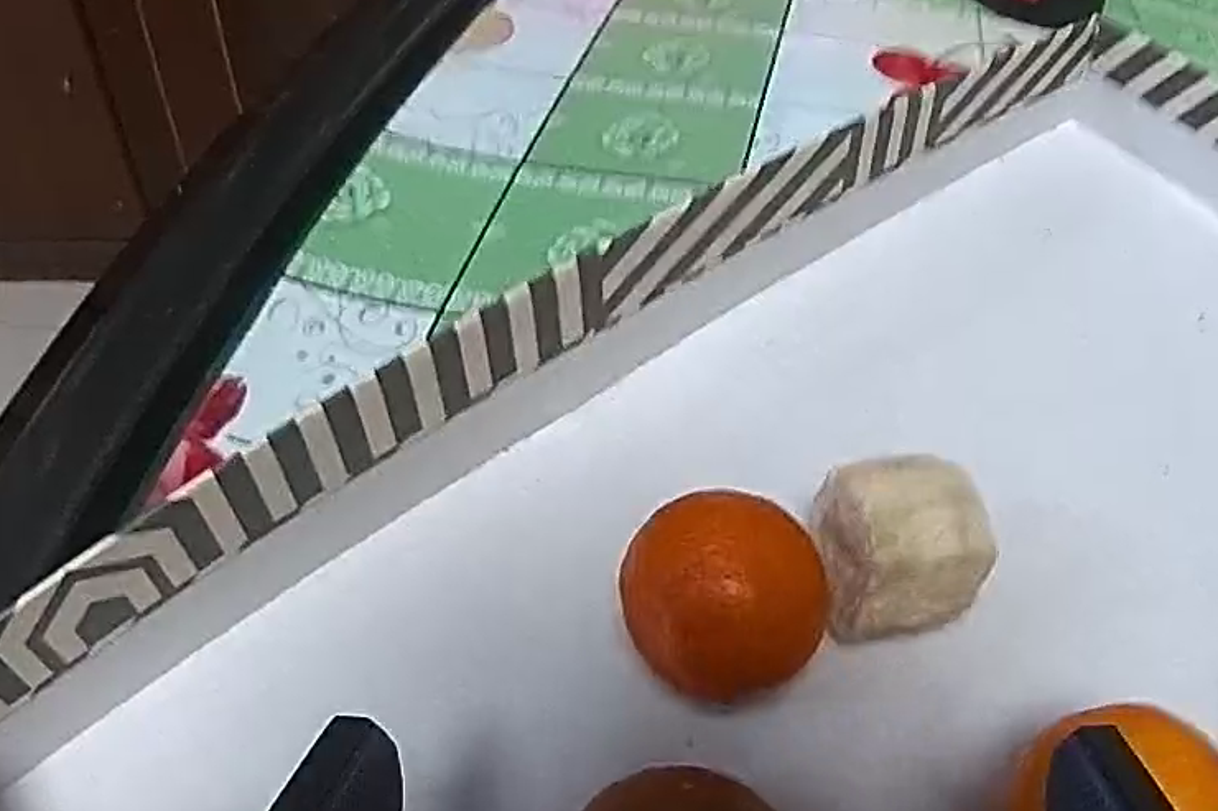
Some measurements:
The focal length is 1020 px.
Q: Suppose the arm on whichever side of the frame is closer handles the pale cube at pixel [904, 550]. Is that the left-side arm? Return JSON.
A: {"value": "no"}
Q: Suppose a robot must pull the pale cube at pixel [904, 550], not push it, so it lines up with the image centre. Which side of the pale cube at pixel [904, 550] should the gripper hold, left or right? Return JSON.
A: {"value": "left"}
